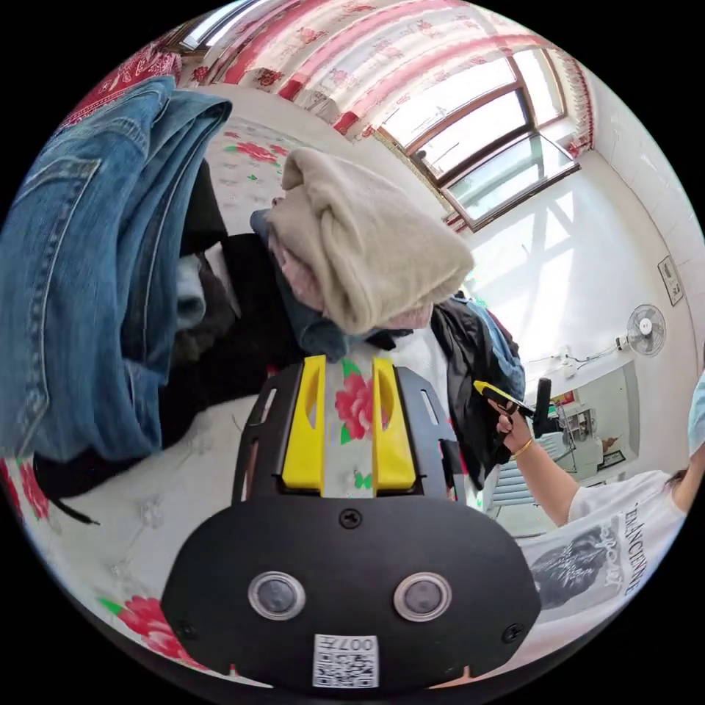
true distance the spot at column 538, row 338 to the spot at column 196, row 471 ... 258.6 centimetres
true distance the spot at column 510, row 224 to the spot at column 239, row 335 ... 272.7 centimetres
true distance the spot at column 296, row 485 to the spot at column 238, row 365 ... 24.5 centimetres
